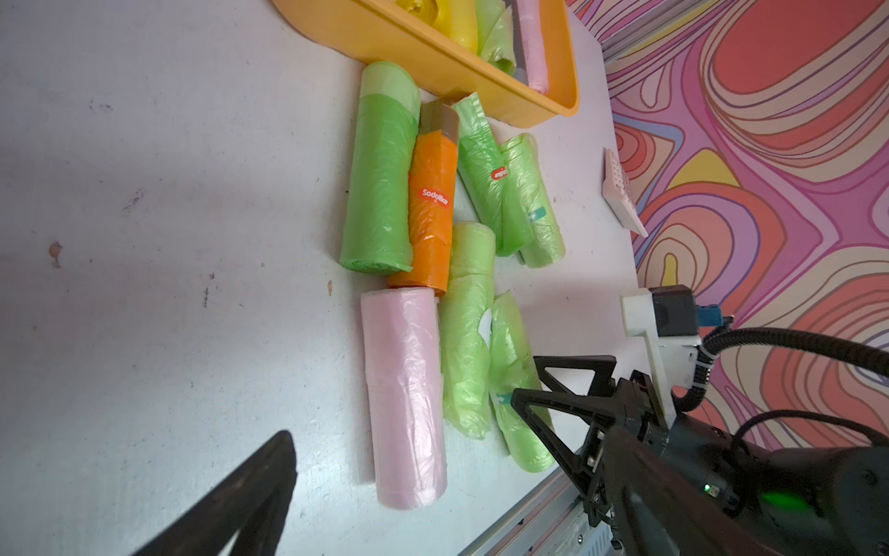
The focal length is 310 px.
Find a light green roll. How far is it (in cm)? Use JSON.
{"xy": [514, 371], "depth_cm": 27.5}
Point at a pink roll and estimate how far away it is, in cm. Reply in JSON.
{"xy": [399, 321], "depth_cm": 20.3}
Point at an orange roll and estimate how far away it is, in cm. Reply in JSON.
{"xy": [433, 165], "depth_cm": 24.2}
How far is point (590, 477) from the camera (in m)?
0.23
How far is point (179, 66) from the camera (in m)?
0.17
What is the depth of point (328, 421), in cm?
20.5
